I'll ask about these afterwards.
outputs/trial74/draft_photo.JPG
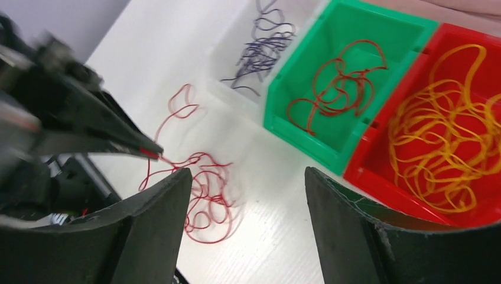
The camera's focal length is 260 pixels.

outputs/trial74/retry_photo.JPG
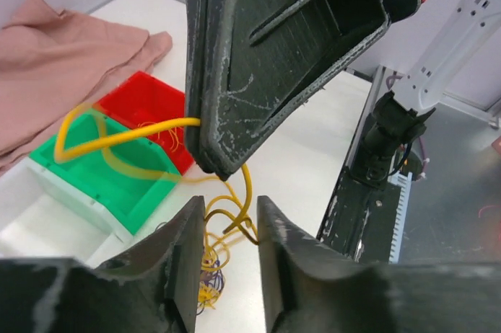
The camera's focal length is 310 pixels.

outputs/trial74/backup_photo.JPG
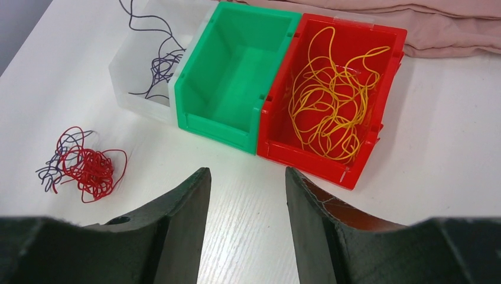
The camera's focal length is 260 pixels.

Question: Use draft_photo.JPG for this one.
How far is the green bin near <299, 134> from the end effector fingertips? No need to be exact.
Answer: 174 mm

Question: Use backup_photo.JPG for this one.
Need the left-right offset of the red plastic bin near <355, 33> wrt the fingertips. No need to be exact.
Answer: 124 mm to the right

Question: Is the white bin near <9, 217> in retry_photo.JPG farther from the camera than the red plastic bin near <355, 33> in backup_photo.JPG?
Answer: Yes

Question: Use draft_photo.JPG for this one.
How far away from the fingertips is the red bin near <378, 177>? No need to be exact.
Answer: 179 mm

